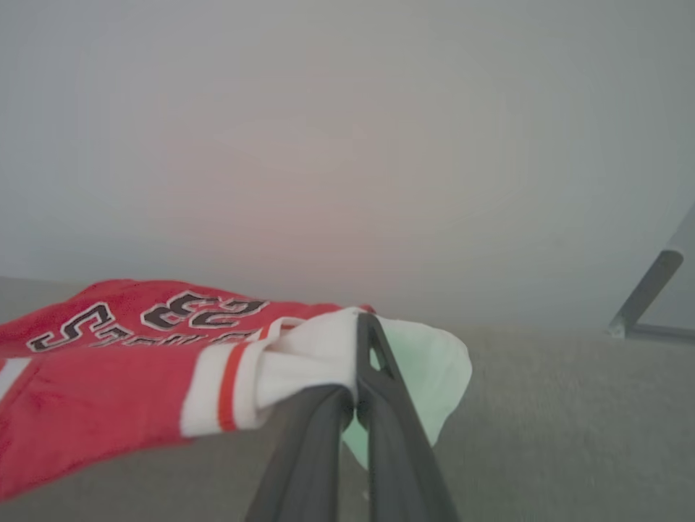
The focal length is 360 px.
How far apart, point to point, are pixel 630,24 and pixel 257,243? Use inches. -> 15.5
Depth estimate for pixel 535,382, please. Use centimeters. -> 25.6
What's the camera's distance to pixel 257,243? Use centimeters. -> 44.3
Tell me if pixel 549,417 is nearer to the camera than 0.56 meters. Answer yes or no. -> Yes.
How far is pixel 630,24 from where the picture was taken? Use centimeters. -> 22.4
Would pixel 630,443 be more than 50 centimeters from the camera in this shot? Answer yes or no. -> No.
